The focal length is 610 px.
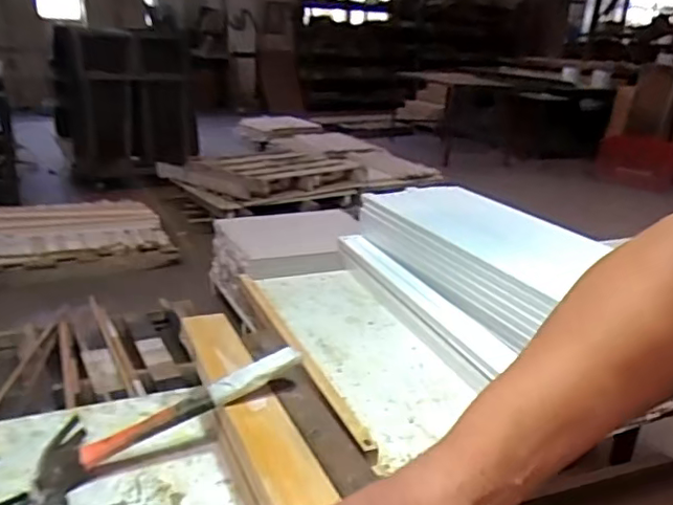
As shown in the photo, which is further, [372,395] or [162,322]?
[162,322]

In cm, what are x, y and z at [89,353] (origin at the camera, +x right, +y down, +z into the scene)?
(-85.1, 34.9, 209.8)

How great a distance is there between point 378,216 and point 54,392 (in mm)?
1334

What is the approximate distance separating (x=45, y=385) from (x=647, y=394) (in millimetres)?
1960

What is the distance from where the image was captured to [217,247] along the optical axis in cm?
272.8

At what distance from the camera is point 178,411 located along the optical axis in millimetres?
640

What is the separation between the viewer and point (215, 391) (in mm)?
646

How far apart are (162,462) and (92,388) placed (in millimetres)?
1454

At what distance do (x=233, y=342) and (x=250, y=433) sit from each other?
19.4cm

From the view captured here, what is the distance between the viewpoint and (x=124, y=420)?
0.72 metres

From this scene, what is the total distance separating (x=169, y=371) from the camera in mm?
2009

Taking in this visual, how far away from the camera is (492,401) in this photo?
31.6cm

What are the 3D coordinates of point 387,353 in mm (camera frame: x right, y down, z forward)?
(76, 151, 910)

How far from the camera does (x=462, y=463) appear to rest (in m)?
0.29

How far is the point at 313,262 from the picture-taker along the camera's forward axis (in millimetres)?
2577

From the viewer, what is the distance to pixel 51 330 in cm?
220.4

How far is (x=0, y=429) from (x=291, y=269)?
1.85m

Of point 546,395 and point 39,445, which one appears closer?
point 546,395

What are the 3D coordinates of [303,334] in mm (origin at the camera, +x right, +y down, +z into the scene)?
(-52, 128, 949)

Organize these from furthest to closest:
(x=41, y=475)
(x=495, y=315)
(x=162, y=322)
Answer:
(x=162, y=322) > (x=495, y=315) > (x=41, y=475)

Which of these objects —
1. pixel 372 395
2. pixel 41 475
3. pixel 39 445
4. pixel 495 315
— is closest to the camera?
pixel 41 475

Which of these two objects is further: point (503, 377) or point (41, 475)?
point (41, 475)

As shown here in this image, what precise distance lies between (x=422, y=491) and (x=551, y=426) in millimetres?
79
